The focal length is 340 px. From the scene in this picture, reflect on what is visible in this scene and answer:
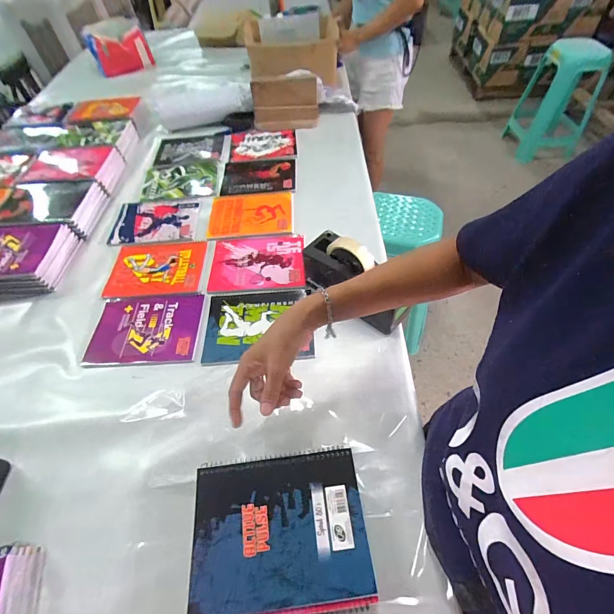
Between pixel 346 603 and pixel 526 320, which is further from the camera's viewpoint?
pixel 346 603

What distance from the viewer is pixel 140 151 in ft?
3.058

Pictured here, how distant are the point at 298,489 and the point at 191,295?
0.414 m

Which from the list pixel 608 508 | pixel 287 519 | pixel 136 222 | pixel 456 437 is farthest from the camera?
pixel 136 222

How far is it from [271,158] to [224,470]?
0.774m

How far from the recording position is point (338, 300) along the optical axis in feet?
1.297

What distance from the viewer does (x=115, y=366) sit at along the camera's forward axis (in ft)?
1.911

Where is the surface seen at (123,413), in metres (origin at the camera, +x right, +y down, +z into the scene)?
(-0.284, 0.165, 0.526)

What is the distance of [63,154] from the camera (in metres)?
0.859

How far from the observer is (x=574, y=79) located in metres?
1.722

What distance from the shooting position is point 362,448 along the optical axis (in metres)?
0.480

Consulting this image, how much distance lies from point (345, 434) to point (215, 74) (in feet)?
4.336

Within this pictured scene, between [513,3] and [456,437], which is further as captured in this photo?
[513,3]

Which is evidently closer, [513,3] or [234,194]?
[234,194]

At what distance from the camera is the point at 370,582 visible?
1.139 ft

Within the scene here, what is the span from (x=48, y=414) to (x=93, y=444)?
0.343ft

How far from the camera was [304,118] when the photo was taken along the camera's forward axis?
0.995 m

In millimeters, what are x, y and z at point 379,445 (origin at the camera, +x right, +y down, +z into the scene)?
(105, 200, 481)

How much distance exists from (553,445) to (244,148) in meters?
0.968

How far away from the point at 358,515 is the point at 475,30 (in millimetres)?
2675

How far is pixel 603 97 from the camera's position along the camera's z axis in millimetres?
1869

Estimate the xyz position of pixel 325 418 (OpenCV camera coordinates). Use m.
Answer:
(0.028, 0.169, 0.508)

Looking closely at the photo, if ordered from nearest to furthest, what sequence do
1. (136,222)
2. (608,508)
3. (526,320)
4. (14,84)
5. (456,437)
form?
(608,508), (526,320), (456,437), (136,222), (14,84)
